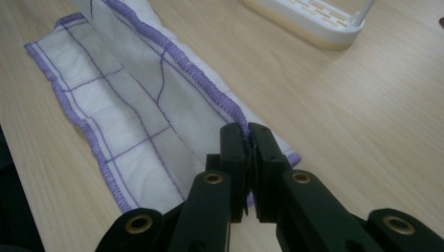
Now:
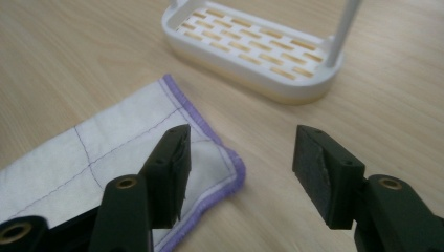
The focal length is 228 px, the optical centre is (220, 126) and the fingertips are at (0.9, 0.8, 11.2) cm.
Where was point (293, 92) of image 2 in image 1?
[330, 36]
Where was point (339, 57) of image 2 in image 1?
[362, 22]
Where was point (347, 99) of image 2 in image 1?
[360, 54]
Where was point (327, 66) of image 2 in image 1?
[354, 25]
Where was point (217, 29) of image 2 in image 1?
out of view
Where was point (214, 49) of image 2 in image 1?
out of view
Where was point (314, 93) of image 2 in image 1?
[343, 41]
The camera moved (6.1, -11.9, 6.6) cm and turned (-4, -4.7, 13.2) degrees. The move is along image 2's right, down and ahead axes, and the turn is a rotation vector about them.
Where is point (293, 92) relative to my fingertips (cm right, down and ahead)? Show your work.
In image 1: (330, 36)
Lens distortion: small
Corrected for the turn = (330, 36) rotated by (4, 4.7, -13.2) degrees = (331, -14)
Shift in y = -14 - 92 = -106 px
Pixels from centre = -14 - 126 = -140 px
Depth = (focal length * move down - pixels from centre * move ahead) / shift = (228 * (-11.9) - (-140) * 6.6) / (-106) = (-2713.2 - (-924)) / (-106) = -1789.2 / (-106) = 16.9 cm
Right of the camera = (x - centre x) * depth / focal length = (293 - 220) * 16.9 / 228 = 5.4 cm
Down from the camera = (y - centre y) * depth / focal length = (92 - 126) * 16.9 / 228 = -2.5 cm
From the fingertips = (right, down, depth) - fingertips = (5.4, -2.5, 16.9) - (0.9, 0.8, 11.2) = (4.5, -3.3, 5.7) cm
Between the fingers? no
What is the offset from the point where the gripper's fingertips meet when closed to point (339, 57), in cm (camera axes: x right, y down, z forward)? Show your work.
In image 1: (362, 22)
Lens distortion: small
Corrected for the turn = (362, 22) rotated by (4, 4.7, -13.2) degrees = (363, -39)
Shift in y = -39 - 57 = -96 px
Pixels from centre = -39 - 126 = -165 px
Depth = (focal length * move down - pixels from centre * move ahead) / shift = (228 * (-11.9) - (-165) * 6.6) / (-96) = (-2713.2 - (-1089)) / (-96) = -1624.2 / (-96) = 16.9 cm
Right of the camera = (x - centre x) * depth / focal length = (339 - 220) * 16.9 / 228 = 8.8 cm
Down from the camera = (y - centre y) * depth / focal length = (57 - 126) * 16.9 / 228 = -5.1 cm
From the fingertips = (right, down, depth) - fingertips = (8.8, -5.1, 16.9) - (0.9, 0.8, 11.2) = (7.9, -5.9, 5.7) cm
Between the fingers? no
